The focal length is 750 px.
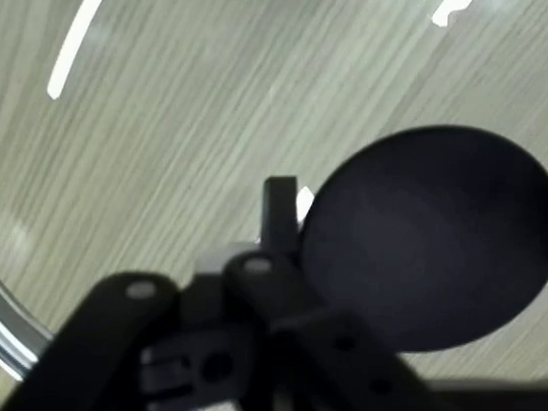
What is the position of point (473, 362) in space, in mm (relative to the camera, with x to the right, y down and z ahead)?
(100, 78, 379)

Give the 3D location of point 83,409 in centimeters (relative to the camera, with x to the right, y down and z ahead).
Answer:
(-2.3, 2.5, 9.4)

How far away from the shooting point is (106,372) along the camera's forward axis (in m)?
0.100

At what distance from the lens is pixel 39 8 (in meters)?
0.268

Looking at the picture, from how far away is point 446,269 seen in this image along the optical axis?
155mm

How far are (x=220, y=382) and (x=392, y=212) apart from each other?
0.051m

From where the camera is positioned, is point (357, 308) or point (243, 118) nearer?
point (357, 308)

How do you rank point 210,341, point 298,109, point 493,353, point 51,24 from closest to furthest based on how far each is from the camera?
point 210,341, point 51,24, point 298,109, point 493,353

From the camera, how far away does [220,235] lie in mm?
328

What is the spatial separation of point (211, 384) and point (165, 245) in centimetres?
21.1

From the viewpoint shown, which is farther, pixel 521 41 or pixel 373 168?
pixel 521 41

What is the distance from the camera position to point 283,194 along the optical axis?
6.05 inches

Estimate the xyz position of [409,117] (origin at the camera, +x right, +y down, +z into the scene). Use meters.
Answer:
(0.055, -0.036, 0.299)

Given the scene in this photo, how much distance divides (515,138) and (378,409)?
0.793 ft

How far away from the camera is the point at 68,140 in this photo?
0.299 metres

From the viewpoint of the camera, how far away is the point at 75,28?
27.3cm

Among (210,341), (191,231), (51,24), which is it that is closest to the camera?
(210,341)

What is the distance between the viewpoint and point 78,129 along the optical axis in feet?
0.973

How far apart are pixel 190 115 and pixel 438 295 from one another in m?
0.162

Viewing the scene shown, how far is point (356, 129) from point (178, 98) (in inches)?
2.85

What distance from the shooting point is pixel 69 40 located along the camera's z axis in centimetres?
27.6

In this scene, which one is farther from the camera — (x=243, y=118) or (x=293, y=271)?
(x=243, y=118)

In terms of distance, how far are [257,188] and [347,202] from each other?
16.6 cm
